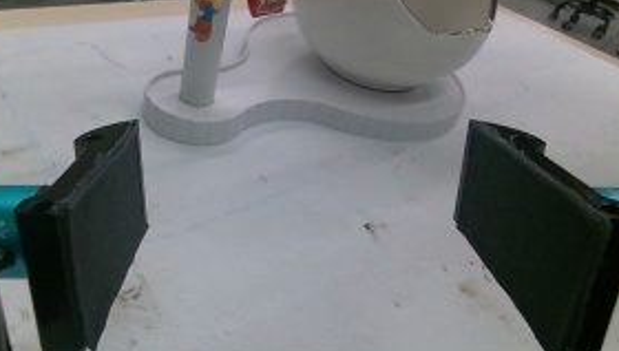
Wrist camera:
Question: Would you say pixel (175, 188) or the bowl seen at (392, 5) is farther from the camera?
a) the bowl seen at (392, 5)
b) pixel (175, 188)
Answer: a

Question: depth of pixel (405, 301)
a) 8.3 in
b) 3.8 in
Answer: a

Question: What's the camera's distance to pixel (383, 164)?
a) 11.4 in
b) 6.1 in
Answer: a

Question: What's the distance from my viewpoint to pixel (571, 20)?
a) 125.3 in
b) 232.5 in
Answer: a

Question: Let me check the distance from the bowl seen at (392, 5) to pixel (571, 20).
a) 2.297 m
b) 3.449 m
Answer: b

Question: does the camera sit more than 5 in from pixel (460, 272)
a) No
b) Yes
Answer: b

